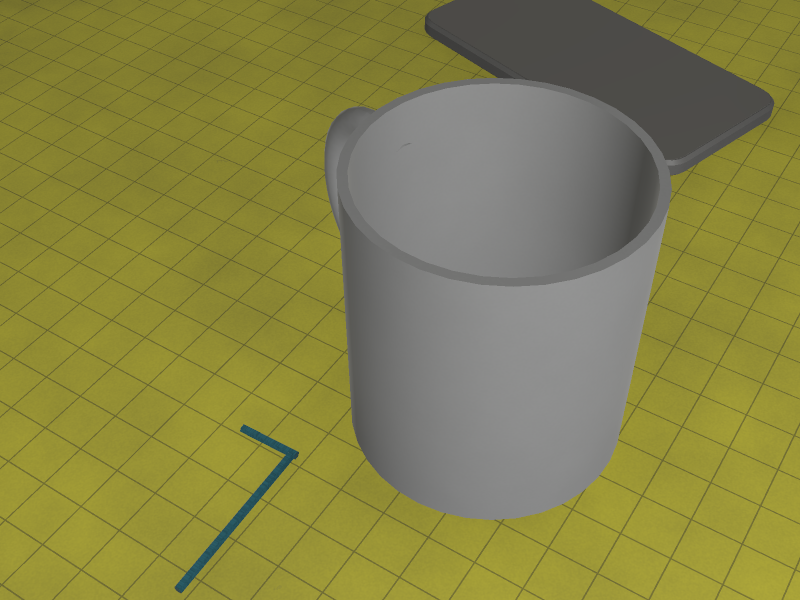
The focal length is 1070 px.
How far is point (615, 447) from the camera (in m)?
0.343
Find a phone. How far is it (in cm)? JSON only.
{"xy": [608, 69], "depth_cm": 48.3}
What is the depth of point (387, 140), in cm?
31.3
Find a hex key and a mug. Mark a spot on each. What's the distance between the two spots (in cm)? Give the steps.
Hex key: pixel (245, 507), depth ~ 32.5 cm
Mug: pixel (485, 350), depth ~ 27.1 cm
Offset in the image plane ~ 8.5 cm
Depth offset = 32.5 - 27.1 = 5.4 cm
Total distance = sqrt(offset in the image plane**2 + depth offset**2) = sqrt(8.5**2 + 5.4**2) = 10.1 cm
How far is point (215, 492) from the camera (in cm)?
33.2
